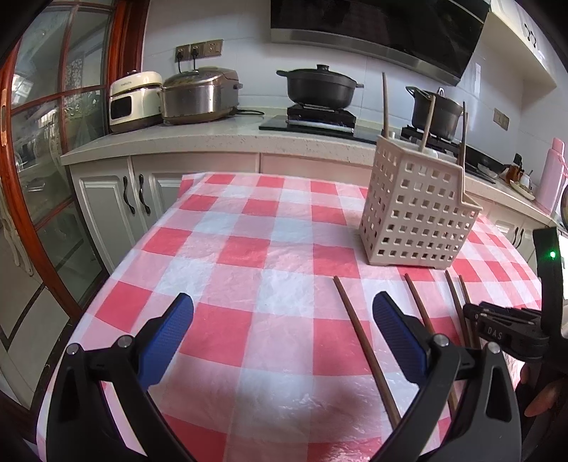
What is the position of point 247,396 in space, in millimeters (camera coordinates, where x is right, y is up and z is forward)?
(-27, -121, 129)

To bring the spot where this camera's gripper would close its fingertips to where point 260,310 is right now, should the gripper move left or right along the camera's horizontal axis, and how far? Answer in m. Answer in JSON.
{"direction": "left", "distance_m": 0.022}

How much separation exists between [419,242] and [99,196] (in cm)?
88.9

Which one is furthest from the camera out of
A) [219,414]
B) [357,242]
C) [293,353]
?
[357,242]

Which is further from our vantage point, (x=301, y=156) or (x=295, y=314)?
(x=301, y=156)

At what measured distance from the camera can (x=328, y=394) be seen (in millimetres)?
133

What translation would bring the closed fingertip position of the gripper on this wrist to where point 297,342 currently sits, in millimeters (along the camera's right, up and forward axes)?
(12, -59, 42)

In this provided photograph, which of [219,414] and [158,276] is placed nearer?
[219,414]

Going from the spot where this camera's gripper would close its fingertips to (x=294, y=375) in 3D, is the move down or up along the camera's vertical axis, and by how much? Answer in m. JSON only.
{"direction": "down", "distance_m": 0.076}

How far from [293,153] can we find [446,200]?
32.7 cm

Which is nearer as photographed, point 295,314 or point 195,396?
point 195,396

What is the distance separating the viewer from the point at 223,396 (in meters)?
0.127

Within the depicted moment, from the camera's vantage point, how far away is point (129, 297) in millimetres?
188

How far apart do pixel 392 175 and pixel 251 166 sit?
13.93 inches

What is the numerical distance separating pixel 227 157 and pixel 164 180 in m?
0.209

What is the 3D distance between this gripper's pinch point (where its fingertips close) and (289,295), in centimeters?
9.1

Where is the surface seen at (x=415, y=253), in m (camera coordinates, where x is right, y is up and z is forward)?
(0.172, -0.025, 0.246)

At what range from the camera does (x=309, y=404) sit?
0.412 feet

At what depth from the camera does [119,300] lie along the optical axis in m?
0.181

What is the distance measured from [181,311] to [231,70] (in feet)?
2.803

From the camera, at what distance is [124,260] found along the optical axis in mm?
232

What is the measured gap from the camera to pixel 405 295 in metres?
0.218

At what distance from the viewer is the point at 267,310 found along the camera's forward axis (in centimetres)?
19.9

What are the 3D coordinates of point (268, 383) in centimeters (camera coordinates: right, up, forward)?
(-1.1, -11.5, 14.0)

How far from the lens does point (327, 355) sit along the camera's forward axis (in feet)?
0.533

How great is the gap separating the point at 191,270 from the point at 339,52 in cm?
105.7

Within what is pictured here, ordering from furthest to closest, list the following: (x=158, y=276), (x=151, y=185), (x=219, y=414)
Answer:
1. (x=151, y=185)
2. (x=158, y=276)
3. (x=219, y=414)
